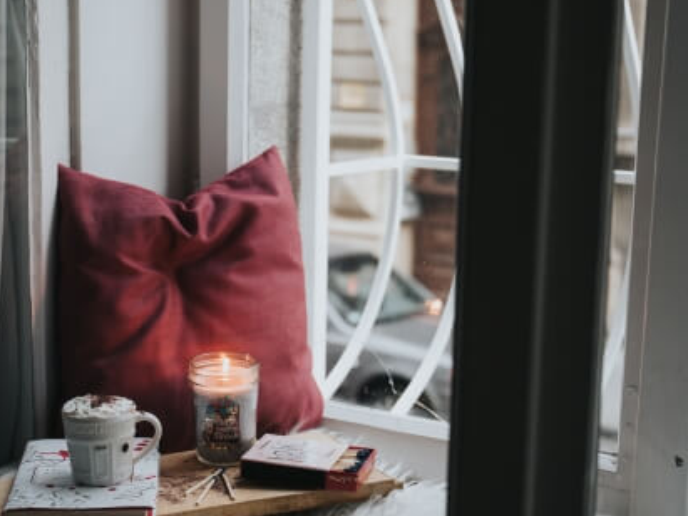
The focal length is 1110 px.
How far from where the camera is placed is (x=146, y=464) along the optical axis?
1344 mm

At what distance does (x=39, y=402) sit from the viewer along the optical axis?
5.10ft

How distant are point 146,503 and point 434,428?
61 cm

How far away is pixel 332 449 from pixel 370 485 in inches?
2.8

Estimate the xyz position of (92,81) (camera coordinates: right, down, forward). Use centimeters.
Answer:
(-37, -26, 162)

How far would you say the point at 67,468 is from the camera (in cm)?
132

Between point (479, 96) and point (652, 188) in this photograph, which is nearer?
point (479, 96)

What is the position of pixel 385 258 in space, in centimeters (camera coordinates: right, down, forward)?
(7, 0, 196)

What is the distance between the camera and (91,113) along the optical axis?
5.34 feet

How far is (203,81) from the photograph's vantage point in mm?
1793

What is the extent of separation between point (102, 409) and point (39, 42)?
547 mm

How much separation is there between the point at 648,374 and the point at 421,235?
5123mm

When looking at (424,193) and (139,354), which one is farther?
(424,193)

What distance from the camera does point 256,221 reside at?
1625mm

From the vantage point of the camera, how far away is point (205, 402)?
1.44 metres

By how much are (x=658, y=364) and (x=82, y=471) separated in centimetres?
70

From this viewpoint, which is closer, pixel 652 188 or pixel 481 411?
pixel 481 411

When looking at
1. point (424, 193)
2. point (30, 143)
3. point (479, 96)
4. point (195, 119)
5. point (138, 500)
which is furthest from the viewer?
point (424, 193)

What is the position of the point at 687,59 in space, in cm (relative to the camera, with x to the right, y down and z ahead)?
(38, -22, 128)

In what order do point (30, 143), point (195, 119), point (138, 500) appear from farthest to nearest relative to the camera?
point (195, 119) > point (30, 143) > point (138, 500)

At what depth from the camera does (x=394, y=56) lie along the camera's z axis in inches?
247

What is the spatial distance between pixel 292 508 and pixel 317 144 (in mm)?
721

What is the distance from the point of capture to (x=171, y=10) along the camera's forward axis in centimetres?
178
